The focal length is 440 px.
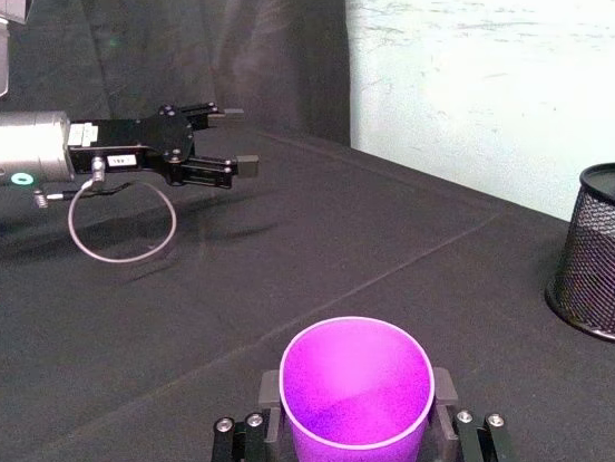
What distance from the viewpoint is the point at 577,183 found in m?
0.676

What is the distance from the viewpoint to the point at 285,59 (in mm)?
868

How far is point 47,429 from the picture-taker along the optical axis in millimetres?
252

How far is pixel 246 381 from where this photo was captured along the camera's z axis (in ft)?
0.901

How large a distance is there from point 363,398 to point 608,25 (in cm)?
65.7

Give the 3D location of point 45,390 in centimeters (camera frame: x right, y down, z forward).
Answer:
(-16.6, 10.1, 27.8)

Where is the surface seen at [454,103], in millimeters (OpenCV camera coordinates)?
(280, -244, 835)

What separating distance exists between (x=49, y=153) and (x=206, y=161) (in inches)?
4.64

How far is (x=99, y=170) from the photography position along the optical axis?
1.160ft

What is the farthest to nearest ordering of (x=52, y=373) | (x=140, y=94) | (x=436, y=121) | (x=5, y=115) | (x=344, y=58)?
(x=344, y=58) → (x=436, y=121) → (x=140, y=94) → (x=5, y=115) → (x=52, y=373)

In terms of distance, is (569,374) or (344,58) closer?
(569,374)

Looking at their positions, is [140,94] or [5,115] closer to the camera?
[5,115]

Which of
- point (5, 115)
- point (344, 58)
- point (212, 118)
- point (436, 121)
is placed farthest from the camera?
point (344, 58)

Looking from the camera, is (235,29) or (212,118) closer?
(212,118)

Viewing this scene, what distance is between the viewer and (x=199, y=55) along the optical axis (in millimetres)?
792

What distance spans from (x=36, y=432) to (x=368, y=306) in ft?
0.741

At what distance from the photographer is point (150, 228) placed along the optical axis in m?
0.475

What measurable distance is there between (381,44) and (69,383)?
2.929ft

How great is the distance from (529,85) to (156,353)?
0.688 meters

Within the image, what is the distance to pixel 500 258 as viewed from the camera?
38.4 cm

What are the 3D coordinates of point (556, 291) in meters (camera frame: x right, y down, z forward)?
(0.186, 0.045, 0.317)

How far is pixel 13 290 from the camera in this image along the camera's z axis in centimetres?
38.3

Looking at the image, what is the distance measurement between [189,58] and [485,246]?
62.0 cm
